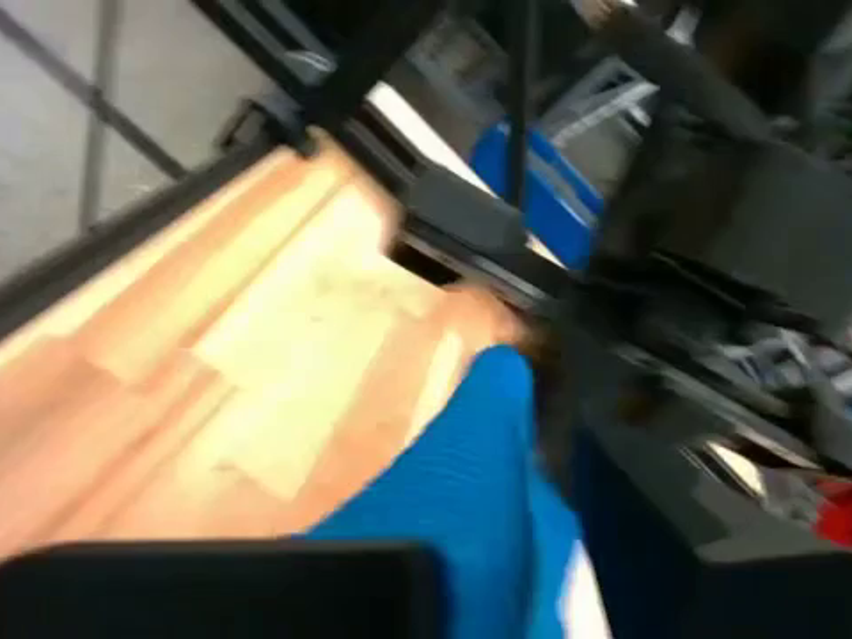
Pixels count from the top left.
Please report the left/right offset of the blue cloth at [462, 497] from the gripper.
Left by 1.3 cm
